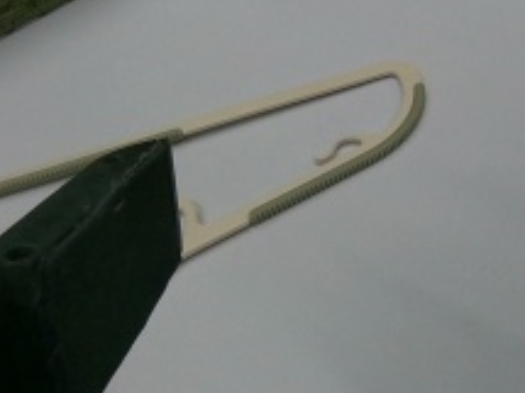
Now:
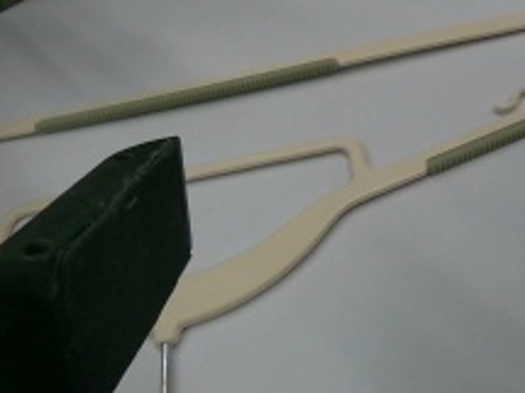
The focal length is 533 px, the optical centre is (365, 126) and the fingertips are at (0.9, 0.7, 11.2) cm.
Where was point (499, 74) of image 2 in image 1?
[322, 129]
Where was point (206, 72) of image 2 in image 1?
[61, 151]
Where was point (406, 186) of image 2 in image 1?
[231, 237]
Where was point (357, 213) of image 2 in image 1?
[187, 266]
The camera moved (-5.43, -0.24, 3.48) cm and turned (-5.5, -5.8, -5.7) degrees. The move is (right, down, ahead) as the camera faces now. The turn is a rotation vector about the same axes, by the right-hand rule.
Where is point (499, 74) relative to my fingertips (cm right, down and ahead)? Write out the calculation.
Same point in image 1: (322, 129)
Lens distortion: small
With the camera's turn undone = (322, 129) rotated by (5.5, 5.8, 5.7) degrees = (378, 76)
Shift in x = 378 − 499 = -121 px
Pixels from centre = 378 − 365 = 13 px
Depth = (focal length × move right − pixels from centre × move ahead) ÷ shift = (533 × (-5.43) − 13 × 3.48) ÷ (-121) = (-2894.19 − 45.24) ÷ (-121) = -2939.43 ÷ (-121) = 24.3 cm
Right of the camera = (x − centre x) × depth ÷ focal length = (499 − 365) × 24.3 ÷ 533 = 6.1 cm
Down from the camera = (y − centre y) × depth ÷ focal length = (74 − 126) × 24.3 ÷ 533 = -2.4 cm
From the fingertips = (right, down, depth) − fingertips = (6.1, -2.4, 24.3) − (0.9, 0.7, 11.2) = (5.2, -3.1, 13.1) cm
Between the fingers? no
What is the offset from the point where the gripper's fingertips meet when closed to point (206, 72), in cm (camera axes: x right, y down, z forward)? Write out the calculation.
Same point in image 1: (61, 151)
Lens distortion: small
With the camera's turn undone = (61, 151) rotated by (5.5, 5.8, 5.7) degrees = (130, 74)
Shift in x = 130 − 206 = -76 px
Pixels from centre = 130 − 365 = -235 px
Depth = (focal length × move right − pixels from centre × move ahead) ÷ shift = (533 × (-5.43) − (-235) × 3.48) ÷ (-76) = (-2894.19 − (-817.8)) ÷ (-76) = -2076.39 ÷ (-76) = 27.3 cm
Right of the camera = (x − centre x) × depth ÷ focal length = (206 − 365) × 27.3 ÷ 533 = -8.1 cm
Down from the camera = (y − centre y) × depth ÷ focal length = (72 − 126) × 27.3 ÷ 533 = -2.8 cm
From the fingertips = (right, down, depth) − fingertips = (-8.1, -2.8, 27.3) − (0.9, 0.7, 11.2) = (-9.0, -3.5, 16.1) cm
Between the fingers? no
